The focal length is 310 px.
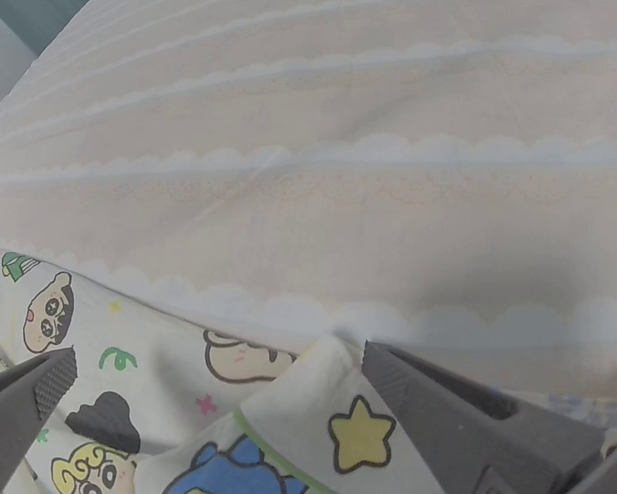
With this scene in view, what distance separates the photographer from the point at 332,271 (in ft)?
0.414

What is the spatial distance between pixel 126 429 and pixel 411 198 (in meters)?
0.153

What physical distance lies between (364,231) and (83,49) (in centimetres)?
50.7

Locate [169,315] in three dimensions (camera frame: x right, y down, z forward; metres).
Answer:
(-0.060, 0.032, 0.127)

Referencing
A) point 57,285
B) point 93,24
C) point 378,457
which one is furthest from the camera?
point 93,24

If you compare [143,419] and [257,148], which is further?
[257,148]

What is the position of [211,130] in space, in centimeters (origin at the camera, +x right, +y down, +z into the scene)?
(-5.7, -7.1, 17.2)

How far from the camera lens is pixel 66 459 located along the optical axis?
3.53 inches

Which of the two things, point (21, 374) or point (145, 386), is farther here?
point (145, 386)

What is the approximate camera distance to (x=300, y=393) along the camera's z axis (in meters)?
0.103

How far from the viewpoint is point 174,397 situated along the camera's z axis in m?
0.109

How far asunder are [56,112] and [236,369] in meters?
0.352

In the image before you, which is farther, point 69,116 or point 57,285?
point 69,116

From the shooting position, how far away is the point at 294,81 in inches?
6.87

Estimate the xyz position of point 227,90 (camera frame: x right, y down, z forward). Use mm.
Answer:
(-50, -106, 185)

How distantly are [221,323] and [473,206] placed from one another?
11.4 centimetres

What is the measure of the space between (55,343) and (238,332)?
104 mm

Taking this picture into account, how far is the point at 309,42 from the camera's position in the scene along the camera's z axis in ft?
0.617

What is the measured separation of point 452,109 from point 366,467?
0.507 feet

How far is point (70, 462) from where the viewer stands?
89 mm

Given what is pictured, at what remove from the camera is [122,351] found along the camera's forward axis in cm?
11.9

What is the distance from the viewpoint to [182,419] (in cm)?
10.6

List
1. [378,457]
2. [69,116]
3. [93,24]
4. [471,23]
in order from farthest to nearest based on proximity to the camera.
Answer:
[93,24] > [69,116] > [471,23] > [378,457]
